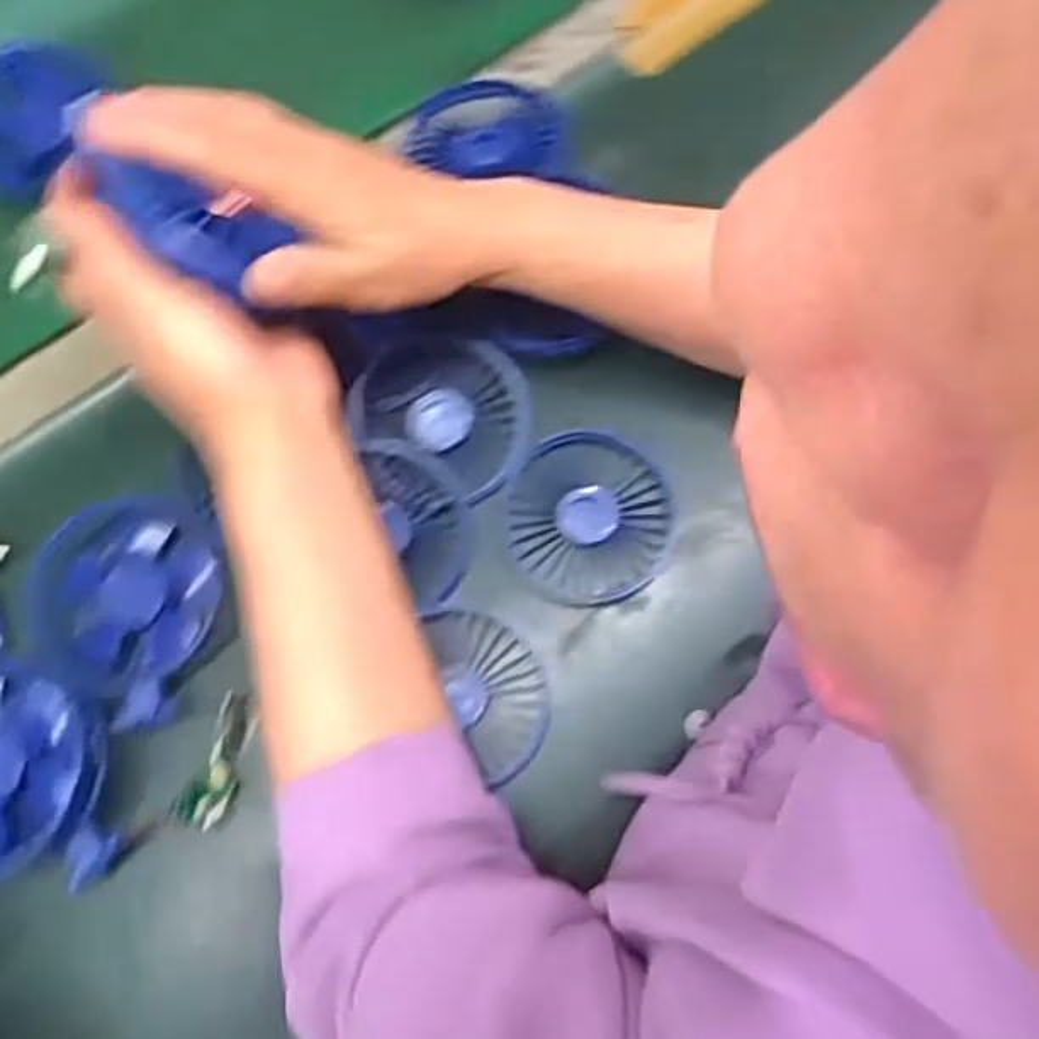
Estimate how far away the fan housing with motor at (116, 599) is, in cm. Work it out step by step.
Opposite edges: (132, 494), (130, 730)
Actual span ~ 11.3 cm
Span in pixels = sqrt((132 - 130)**2 + (730 - 494)**2) = 236 px
Focal length ~ 970 px
Distance = focal length * actual span / span in pixels = 970 * 11.3 / 236 = 46.4 cm
